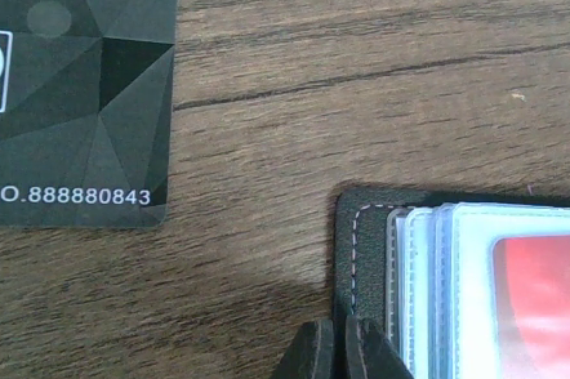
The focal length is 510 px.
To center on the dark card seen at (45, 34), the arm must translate left.
